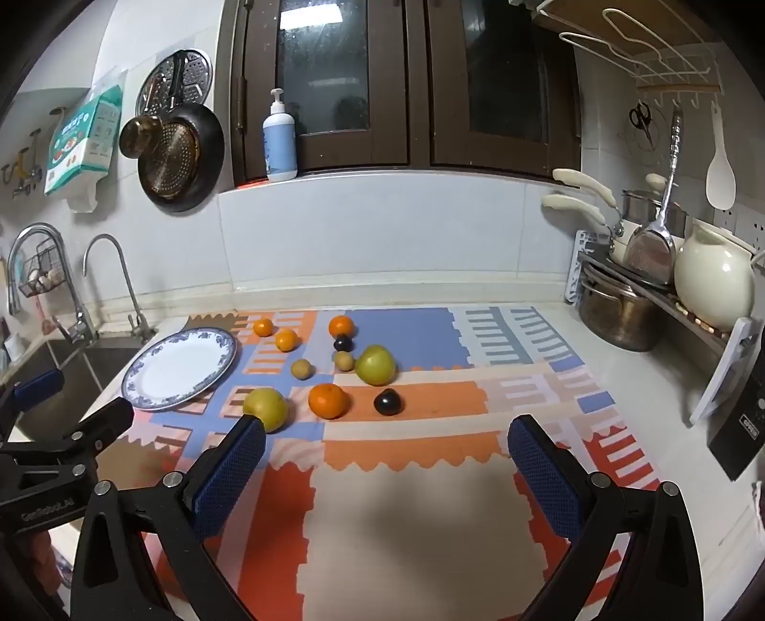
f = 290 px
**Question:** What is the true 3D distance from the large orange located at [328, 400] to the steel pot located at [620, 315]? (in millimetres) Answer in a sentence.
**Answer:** The vector from the large orange located at [328, 400] to the steel pot located at [620, 315] has a length of 477 millimetres.

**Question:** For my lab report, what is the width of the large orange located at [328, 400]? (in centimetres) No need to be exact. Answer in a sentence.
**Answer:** The large orange located at [328, 400] is approximately 4 centimetres in width.

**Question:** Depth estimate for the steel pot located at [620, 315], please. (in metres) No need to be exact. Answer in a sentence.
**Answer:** In this image, the depth of the steel pot located at [620, 315] is roughly 0.39 metres.

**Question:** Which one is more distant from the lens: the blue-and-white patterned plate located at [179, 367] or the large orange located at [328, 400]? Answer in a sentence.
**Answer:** Of the pair the blue-and-white patterned plate located at [179, 367] and the large orange located at [328, 400], the one farther out is the blue-and-white patterned plate.

